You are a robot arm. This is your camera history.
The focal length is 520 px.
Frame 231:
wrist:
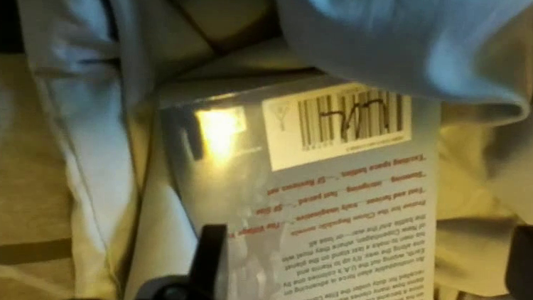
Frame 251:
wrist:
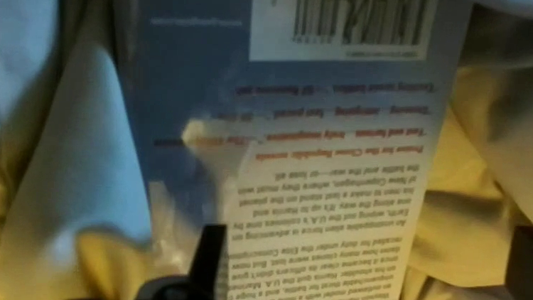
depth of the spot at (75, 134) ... 14.6 centimeters
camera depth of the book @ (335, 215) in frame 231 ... 21.7 centimeters
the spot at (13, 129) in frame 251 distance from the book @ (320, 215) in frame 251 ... 10.3 centimeters
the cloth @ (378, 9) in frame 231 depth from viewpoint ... 16.8 centimeters
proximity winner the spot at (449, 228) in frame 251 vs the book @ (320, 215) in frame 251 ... the book @ (320, 215) in frame 251
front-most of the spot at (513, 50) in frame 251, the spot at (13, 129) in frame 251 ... the spot at (13, 129) in frame 251
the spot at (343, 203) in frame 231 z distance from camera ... 21.6 centimeters
